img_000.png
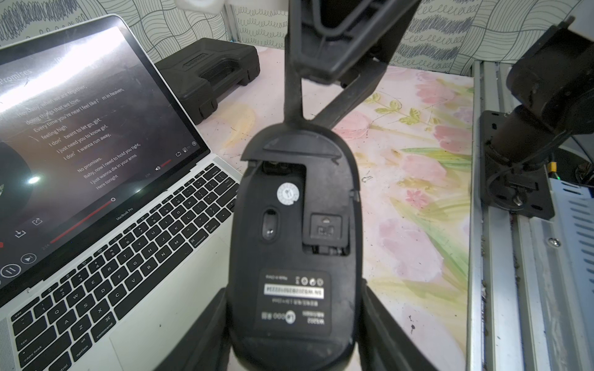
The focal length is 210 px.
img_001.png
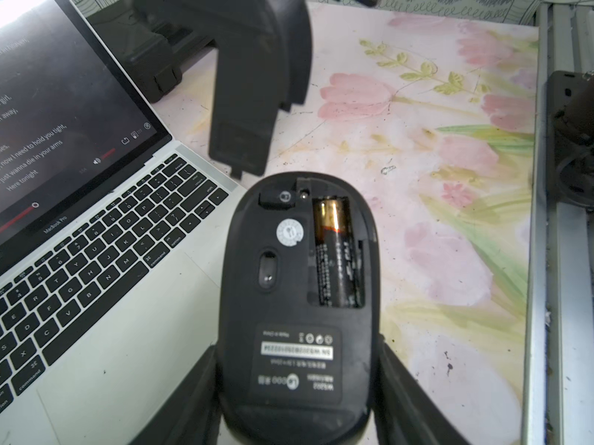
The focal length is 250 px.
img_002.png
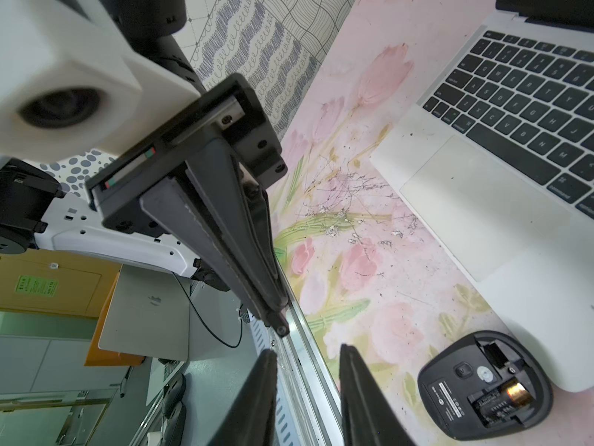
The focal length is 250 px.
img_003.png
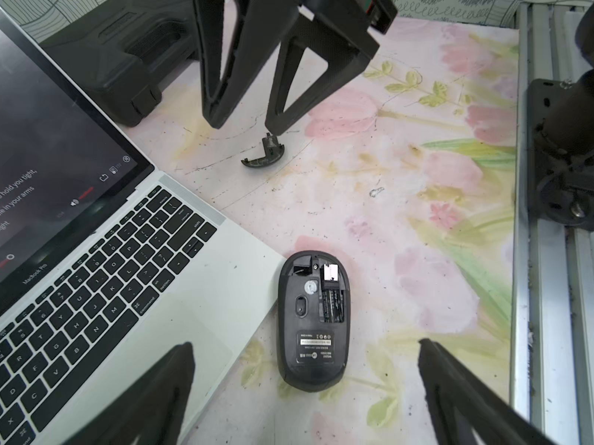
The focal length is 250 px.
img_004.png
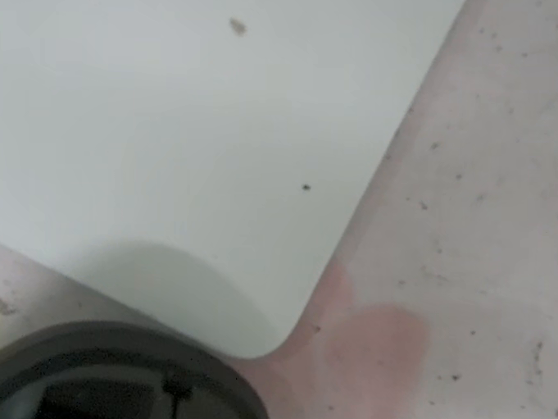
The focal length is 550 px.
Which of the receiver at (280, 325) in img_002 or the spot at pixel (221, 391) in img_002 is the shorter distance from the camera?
receiver at (280, 325) in img_002
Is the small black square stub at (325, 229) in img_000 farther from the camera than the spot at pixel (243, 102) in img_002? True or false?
False.
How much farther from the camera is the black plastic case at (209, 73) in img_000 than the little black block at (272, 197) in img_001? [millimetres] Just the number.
351
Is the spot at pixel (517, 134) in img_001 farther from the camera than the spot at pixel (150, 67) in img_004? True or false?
True.
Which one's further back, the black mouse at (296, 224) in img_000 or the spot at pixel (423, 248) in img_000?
spot at pixel (423, 248) in img_000
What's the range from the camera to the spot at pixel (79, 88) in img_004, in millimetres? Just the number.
94
